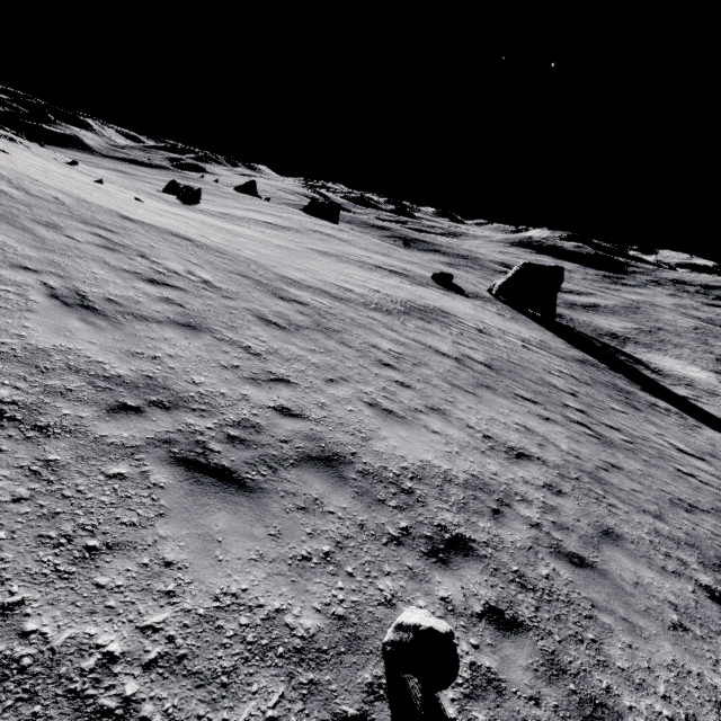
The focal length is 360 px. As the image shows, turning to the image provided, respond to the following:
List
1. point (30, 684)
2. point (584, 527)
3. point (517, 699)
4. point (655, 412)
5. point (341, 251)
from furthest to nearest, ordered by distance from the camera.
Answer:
point (341, 251), point (655, 412), point (584, 527), point (517, 699), point (30, 684)

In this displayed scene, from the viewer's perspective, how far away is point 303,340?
9516 mm

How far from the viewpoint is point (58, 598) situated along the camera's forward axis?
2.74 metres

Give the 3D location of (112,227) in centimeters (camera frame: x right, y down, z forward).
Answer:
(-784, -422, 1138)

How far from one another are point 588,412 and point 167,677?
1585 cm

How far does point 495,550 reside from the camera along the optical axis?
5.42 m

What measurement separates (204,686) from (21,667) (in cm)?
118

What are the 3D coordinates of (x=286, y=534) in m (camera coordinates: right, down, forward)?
(-0.85, 2.00, 4.15)

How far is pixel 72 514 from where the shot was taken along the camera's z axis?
10.8 ft

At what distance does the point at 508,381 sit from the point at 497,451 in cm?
639

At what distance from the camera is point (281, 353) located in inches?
323

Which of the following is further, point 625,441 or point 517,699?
point 625,441

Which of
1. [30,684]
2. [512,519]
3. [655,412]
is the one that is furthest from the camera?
[655,412]

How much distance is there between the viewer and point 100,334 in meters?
5.79

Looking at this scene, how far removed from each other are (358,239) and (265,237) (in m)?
32.1

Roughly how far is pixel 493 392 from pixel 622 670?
322 inches

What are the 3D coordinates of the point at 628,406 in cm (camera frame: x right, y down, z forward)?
(1411, 241, 1902)

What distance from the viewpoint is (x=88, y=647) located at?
8.48ft

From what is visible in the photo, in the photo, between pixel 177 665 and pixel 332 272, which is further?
pixel 332 272

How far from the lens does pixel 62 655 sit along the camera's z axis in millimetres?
2494

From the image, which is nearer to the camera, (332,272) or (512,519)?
(512,519)

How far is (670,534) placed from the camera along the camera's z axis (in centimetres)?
809

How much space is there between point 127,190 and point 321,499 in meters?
39.1
